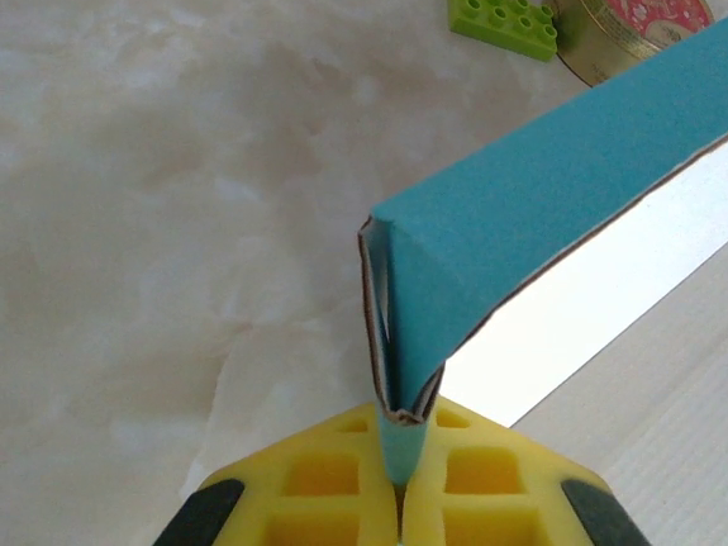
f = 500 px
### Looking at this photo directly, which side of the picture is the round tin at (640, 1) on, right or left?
right

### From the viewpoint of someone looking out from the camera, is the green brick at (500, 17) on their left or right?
right

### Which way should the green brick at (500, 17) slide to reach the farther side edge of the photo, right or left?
left

